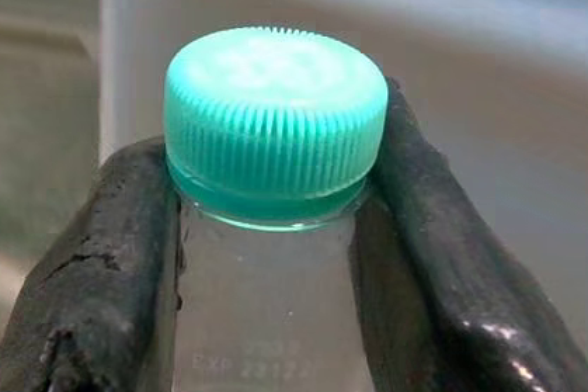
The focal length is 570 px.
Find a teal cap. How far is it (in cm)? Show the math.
Position in the image: (274, 113)
Edges: (164, 124), (383, 124)
Size in the image = 383 - 164 = 219 px
Actual size ~ 2.9 cm
Depth = focal length * actual size / size in the image = 570 * 2.9 / 219 = 7.5 cm
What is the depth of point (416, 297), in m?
0.062
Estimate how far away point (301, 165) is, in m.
0.069
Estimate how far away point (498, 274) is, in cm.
5.9
